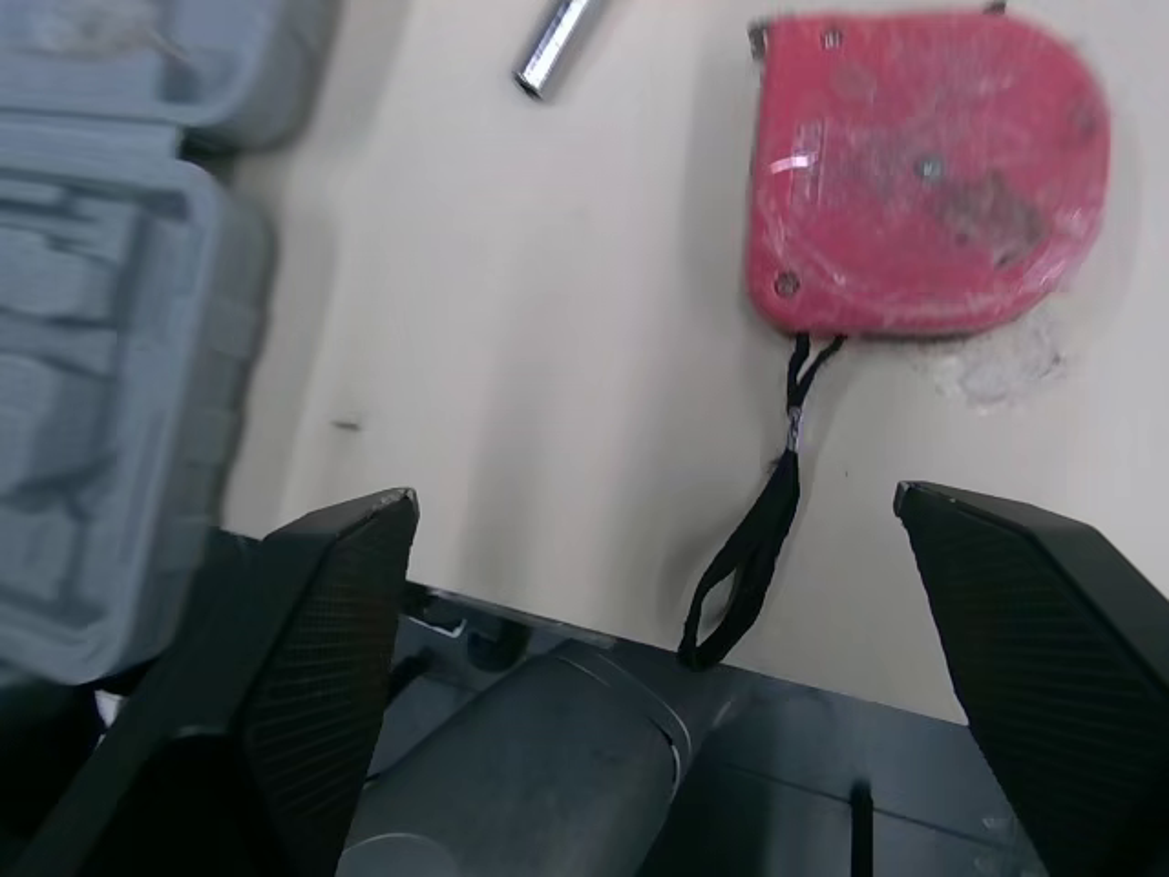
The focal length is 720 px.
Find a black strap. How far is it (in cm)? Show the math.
Location: (749, 556)
Edges: (703, 669), (817, 357)
Size in pixels = √((817 - 703)² + (669 - 357)²) = 332 px
Actual size ≈ 6.9 cm
Distance from the camera = focal length × actual size / size in pixels = 720 × 6.9 / 332 = 15.0 cm
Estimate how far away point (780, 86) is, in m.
0.147
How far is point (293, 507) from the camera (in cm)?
18.4
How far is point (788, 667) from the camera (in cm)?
15.1
